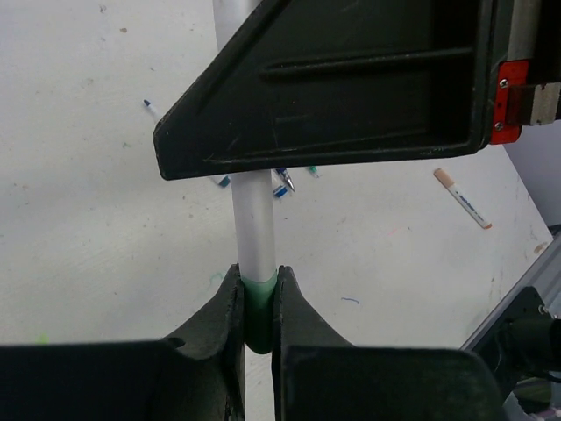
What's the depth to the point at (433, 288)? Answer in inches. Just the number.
17.1
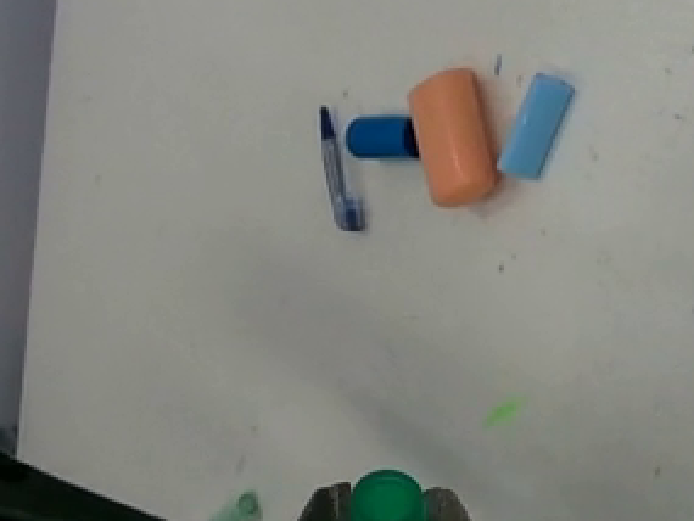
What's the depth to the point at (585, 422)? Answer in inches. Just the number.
11.0
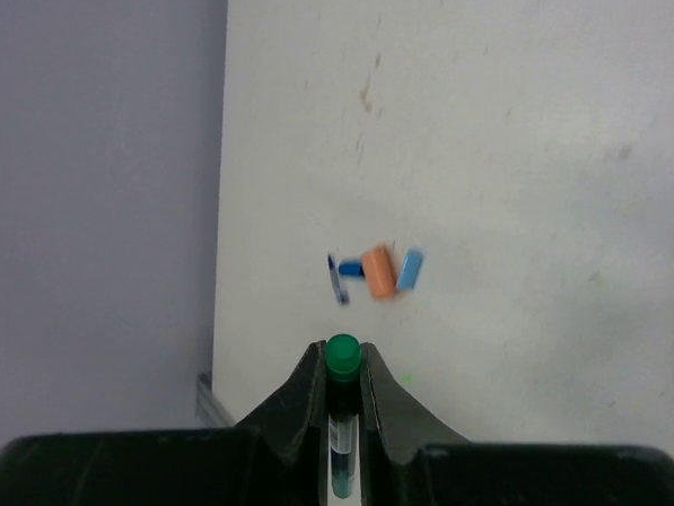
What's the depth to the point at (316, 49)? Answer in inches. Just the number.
16.9
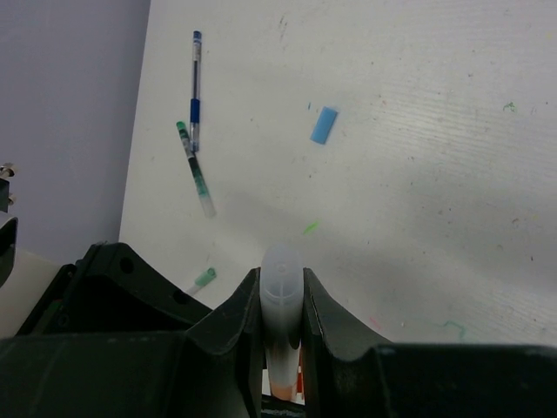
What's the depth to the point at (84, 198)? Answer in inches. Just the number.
23.0
